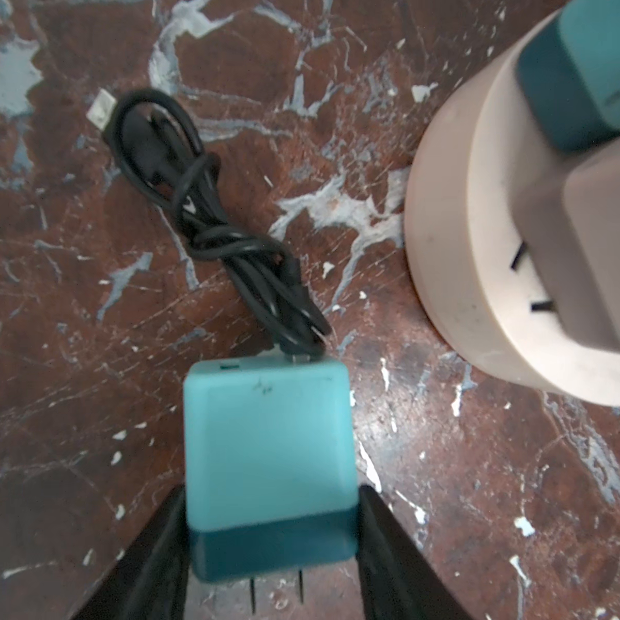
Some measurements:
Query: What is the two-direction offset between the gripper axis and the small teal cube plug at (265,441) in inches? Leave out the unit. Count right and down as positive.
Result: (-0.1, -1.1)
